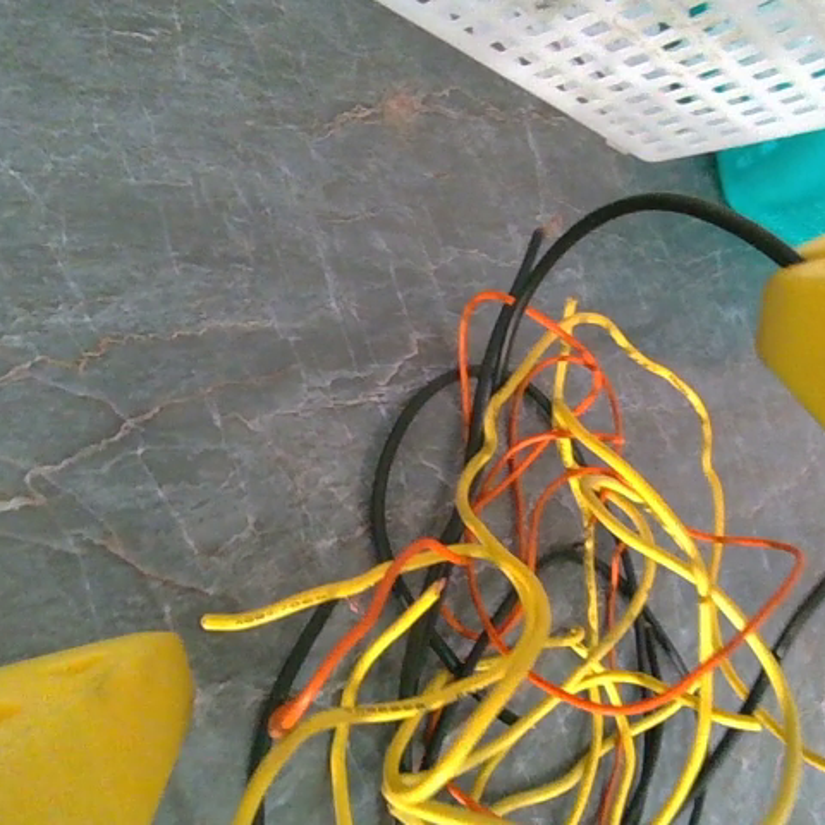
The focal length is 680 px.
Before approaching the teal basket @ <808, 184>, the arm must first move 137 mm right and 31 mm up.
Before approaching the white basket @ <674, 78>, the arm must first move 50 mm right and 75 mm up.
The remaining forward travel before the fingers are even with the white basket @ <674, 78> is 173 mm.
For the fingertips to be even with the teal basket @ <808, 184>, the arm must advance 266 mm.
